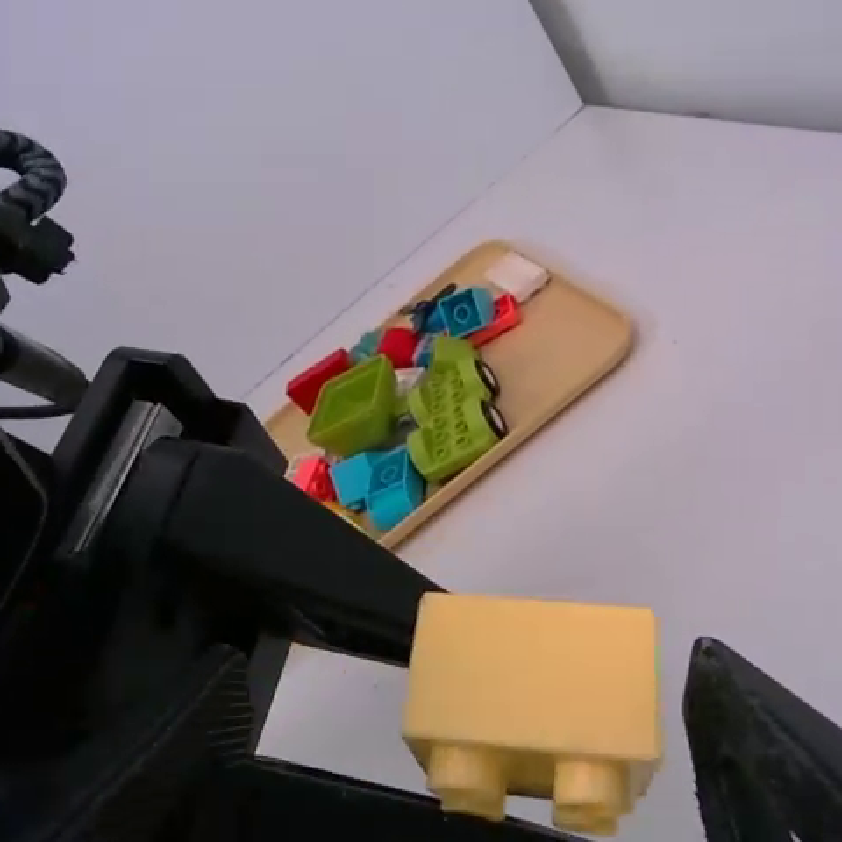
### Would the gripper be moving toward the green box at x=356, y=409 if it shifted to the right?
nope

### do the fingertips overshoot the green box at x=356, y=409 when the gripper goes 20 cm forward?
nope

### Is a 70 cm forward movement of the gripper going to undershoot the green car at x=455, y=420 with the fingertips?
nope

